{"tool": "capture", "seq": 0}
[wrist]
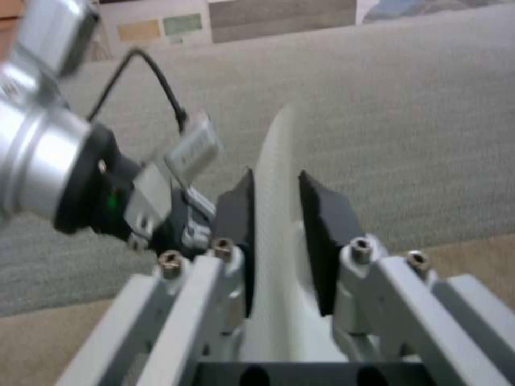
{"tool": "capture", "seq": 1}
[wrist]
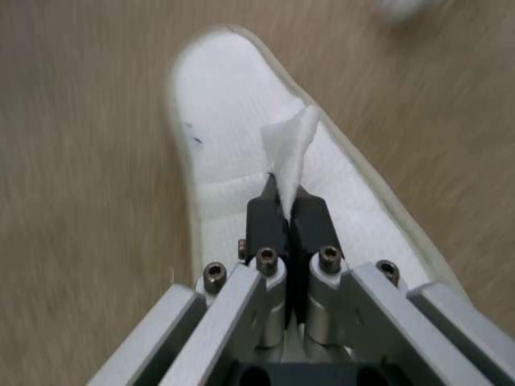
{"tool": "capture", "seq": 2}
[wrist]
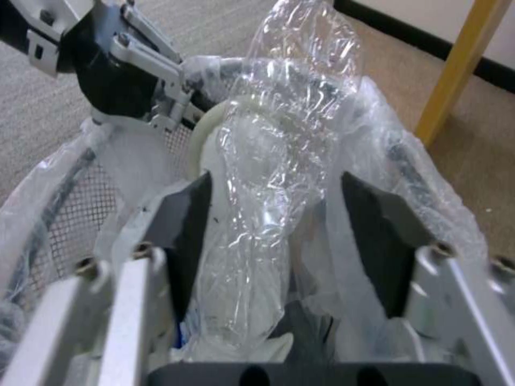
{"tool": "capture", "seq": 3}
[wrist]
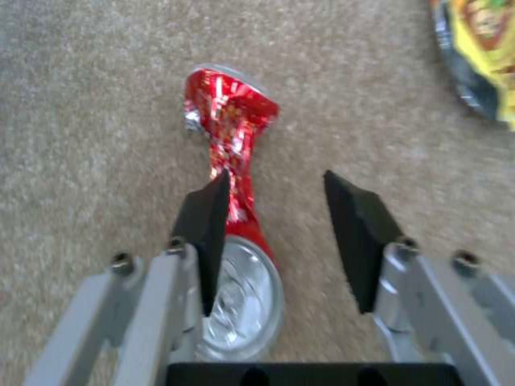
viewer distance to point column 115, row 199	0.15 meters
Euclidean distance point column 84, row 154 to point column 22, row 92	0.06 meters
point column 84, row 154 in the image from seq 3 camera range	0.16 meters
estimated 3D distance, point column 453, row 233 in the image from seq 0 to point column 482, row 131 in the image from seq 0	0.52 meters
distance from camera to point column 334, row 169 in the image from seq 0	0.89 meters
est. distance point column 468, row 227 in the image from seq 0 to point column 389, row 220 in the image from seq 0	0.19 meters
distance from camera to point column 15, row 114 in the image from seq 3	0.17 meters
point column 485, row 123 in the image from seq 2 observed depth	0.74 meters
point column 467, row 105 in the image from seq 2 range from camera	0.79 meters
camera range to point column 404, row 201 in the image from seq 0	0.75 meters
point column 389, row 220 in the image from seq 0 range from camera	0.70 meters
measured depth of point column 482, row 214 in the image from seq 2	0.57 meters
